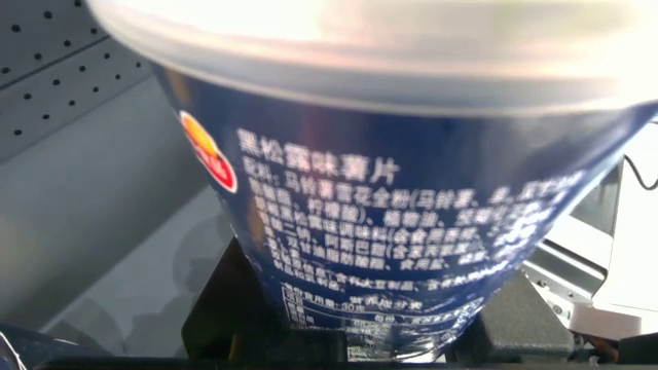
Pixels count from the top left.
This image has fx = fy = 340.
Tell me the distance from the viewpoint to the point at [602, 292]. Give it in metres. Roughly 0.405 metres.
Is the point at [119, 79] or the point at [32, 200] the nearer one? Going with the point at [32, 200].
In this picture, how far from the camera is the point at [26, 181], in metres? Approximately 0.276 metres.
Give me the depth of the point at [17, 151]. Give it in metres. Estimated at 0.296 metres.
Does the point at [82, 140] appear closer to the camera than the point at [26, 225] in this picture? no
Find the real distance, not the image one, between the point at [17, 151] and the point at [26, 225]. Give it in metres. I'd say 0.086 metres.
